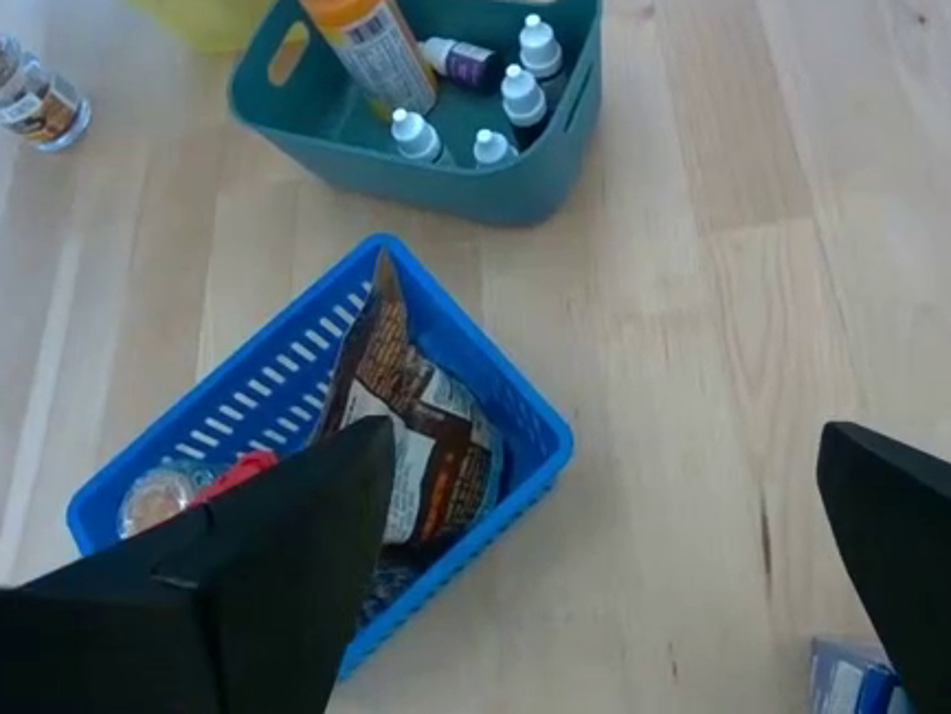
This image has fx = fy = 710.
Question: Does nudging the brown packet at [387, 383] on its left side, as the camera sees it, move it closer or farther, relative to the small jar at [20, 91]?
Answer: farther

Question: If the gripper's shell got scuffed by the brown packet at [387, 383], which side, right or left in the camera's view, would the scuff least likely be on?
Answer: right

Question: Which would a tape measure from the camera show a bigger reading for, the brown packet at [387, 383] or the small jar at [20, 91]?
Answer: the small jar

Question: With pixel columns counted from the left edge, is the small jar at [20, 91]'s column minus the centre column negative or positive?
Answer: negative

